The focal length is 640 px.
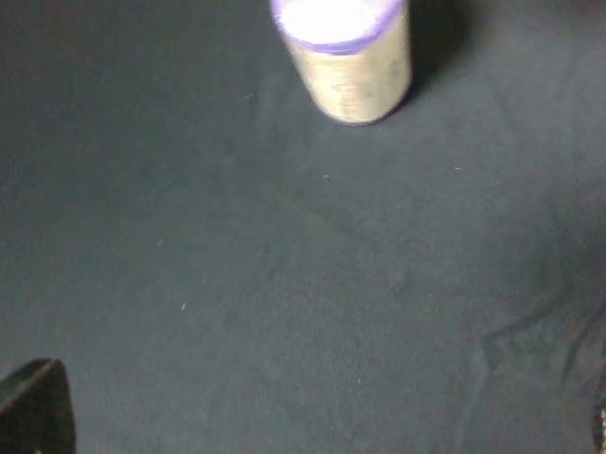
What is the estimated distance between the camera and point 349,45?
30.6cm

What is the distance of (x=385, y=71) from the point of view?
34.8 centimetres

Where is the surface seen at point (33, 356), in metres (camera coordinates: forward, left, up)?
(0.440, 0.182, -0.088)

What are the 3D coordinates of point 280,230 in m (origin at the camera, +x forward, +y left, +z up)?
(0.418, 0.015, -0.002)

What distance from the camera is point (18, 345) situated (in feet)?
1.451

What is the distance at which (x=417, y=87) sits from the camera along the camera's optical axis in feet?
1.346

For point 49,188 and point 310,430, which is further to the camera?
point 49,188

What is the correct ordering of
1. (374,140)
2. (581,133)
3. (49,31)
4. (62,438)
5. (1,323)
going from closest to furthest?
(62,438) → (581,133) → (374,140) → (1,323) → (49,31)

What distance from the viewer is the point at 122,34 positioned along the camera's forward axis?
0.469 m

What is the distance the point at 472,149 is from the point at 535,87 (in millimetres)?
51

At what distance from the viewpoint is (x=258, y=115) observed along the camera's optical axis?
43.5 cm

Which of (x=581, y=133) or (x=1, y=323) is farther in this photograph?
(x=1, y=323)

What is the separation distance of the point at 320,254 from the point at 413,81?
12.4cm

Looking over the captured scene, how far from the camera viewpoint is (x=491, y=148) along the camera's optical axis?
1.293 ft

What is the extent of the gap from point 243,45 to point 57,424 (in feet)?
1.231

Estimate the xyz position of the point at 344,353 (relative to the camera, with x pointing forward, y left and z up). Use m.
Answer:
(0.394, -0.026, -0.077)

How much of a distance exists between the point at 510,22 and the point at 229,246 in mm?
224

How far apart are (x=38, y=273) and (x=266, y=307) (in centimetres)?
16.5

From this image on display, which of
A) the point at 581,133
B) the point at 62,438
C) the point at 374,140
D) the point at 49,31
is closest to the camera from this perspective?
the point at 62,438

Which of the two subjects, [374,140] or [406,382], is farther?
[374,140]

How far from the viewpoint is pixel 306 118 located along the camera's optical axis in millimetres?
427

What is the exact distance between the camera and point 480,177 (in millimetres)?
393

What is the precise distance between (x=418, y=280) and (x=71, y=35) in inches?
12.13
